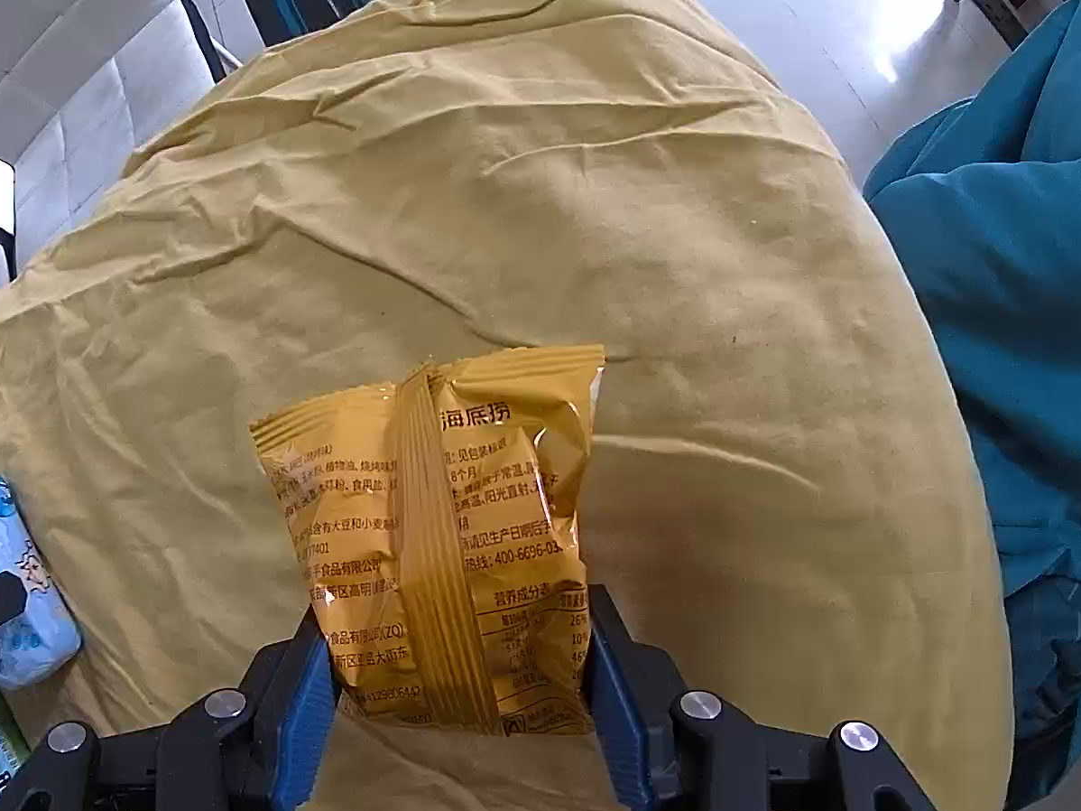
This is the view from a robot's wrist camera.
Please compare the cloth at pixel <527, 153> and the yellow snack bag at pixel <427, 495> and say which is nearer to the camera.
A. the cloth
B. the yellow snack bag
B
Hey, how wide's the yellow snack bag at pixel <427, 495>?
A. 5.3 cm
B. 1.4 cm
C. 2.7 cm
A
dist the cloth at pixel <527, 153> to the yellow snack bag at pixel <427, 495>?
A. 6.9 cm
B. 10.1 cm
B
